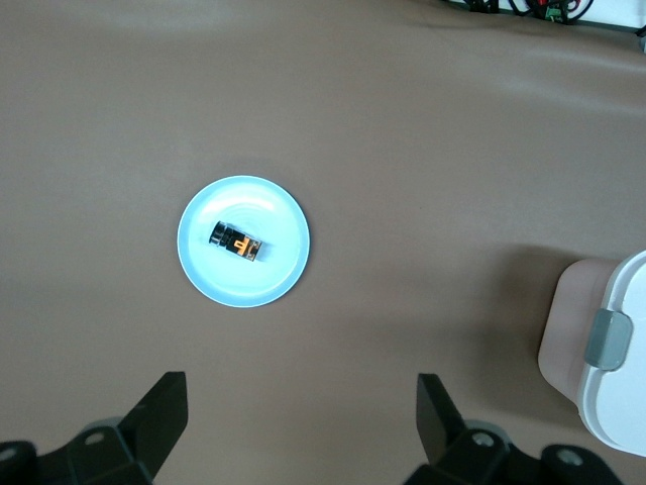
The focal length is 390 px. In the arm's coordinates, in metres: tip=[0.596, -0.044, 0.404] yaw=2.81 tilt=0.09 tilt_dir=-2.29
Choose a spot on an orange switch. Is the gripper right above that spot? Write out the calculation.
Orange switch: at (237, 241)
Going straight down, the gripper lands at: (310, 287)
Offset right in the picture ≈ -0.097 m
Offset up in the picture ≈ 0.067 m
Picture right, in the arm's axes = (cos(yaw), sin(yaw)) = (cos(2.81), sin(2.81)) = (-0.946, 0.326)
Picture up, in the arm's axes = (-sin(yaw), cos(yaw)) = (-0.326, -0.946)
Move = offset right × picture right + offset up × picture up = -0.097 × (-0.946, 0.326) + 0.067 × (-0.326, -0.946) = (0.070, -0.095) m
Target = tip + move = (0.596, -0.044) + (0.070, -0.095) = (0.666, -0.139) m
Distance to move = √(0.070² + (-0.095)²) = 0.118 m
Lined up (within 0.02 m)? 0.118 ≥ 0.02, so no
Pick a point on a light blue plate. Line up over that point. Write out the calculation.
Light blue plate: at (275, 276)
Going straight down, the gripper lands at: (310, 287)
Offset right in the picture ≈ -0.051 m
Offset up in the picture ≈ 0.017 m
Picture right, in the arm's axes = (cos(yaw), sin(yaw)) = (cos(2.81), sin(2.81)) = (-0.946, 0.326)
Picture up, in the arm's axes = (-sin(yaw), cos(yaw)) = (-0.326, -0.946)
Move = offset right × picture right + offset up × picture up = -0.051 × (-0.946, 0.326) + 0.017 × (-0.326, -0.946) = (0.043, -0.033) m
Target = tip + move = (0.596, -0.044) + (0.043, -0.033) = (0.639, -0.077) m
Distance to move = √(0.043² + (-0.033)²) = 0.054 m
Lined up already (within 0.02 m)? 0.054 ≥ 0.02, so no
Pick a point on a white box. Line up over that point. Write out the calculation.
White box: at (618, 405)
Going straight down, the gripper lands at: (310, 287)
Offset right in the picture ≈ 0.342 m
Offset up in the picture ≈ -0.122 m
Picture right, in the arm's axes = (cos(yaw), sin(yaw)) = (cos(2.81), sin(2.81)) = (-0.946, 0.326)
Picture up, in the arm's axes = (-sin(yaw), cos(yaw)) = (-0.326, -0.946)
Move = offset right × picture right + offset up × picture up = 0.342 × (-0.946, 0.326) + (-0.122) × (-0.326, -0.946) = (-0.284, 0.227) m
Target = tip + move = (0.596, -0.044) + (-0.284, 0.227) = (0.312, 0.183) m
Distance to move = √((-0.284)² + 0.227²) = 0.364 m
Lined up already (within 0.02 m)? 0.364 ≥ 0.02, so no
